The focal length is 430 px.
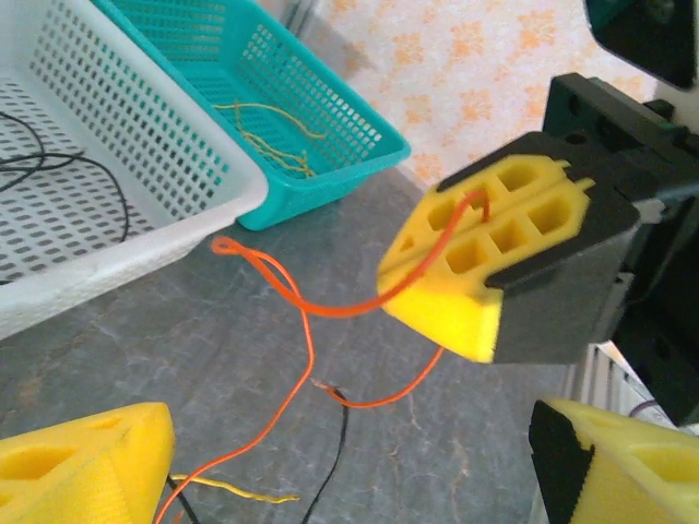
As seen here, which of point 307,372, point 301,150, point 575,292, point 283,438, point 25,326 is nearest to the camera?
point 575,292

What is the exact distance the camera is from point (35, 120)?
0.404 metres

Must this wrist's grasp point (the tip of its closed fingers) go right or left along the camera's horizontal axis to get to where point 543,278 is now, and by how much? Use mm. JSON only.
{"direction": "right", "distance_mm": 49}

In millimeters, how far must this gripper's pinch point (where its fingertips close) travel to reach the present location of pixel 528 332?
60

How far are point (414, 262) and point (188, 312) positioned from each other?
0.284 metres

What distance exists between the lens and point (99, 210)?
1.233 ft

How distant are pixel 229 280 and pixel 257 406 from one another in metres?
0.125

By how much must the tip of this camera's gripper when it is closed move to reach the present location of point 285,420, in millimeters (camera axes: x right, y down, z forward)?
(-48, 93, 252)

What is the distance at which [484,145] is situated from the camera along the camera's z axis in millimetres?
666

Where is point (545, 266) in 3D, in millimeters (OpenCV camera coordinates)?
(49, 1, 105)

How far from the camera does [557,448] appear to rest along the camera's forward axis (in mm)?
82

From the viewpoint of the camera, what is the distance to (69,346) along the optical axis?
299 millimetres

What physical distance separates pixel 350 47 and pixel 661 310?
2.329 feet

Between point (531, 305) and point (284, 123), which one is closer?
point (531, 305)

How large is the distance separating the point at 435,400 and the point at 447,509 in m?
0.103

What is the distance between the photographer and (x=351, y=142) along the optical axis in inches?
23.02

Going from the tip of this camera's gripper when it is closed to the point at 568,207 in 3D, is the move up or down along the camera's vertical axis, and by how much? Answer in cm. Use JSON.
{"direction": "up", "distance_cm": 4.9}

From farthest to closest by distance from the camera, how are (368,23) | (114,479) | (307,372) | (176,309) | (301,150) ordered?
(368,23), (301,150), (307,372), (176,309), (114,479)

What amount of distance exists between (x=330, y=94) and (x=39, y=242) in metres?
0.398

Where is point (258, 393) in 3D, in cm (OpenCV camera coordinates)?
(-7.0, 10.6, 34.8)

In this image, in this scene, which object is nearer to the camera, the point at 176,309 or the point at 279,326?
the point at 176,309

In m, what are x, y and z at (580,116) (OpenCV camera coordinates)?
(0.077, -0.048, 0.139)

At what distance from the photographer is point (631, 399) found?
0.633 metres

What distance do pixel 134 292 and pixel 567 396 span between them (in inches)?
20.90

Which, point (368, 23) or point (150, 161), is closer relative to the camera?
point (150, 161)

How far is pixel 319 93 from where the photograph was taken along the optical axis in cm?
59.2

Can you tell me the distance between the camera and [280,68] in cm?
61.1
